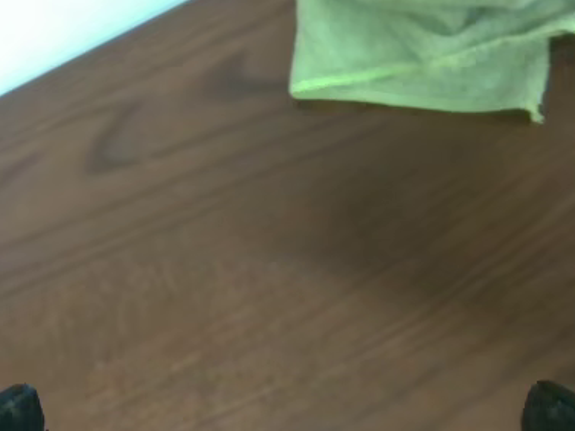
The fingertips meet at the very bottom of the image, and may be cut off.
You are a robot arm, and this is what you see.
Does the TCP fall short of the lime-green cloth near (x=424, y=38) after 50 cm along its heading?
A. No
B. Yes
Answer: A
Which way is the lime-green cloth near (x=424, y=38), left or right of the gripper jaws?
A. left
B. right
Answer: B
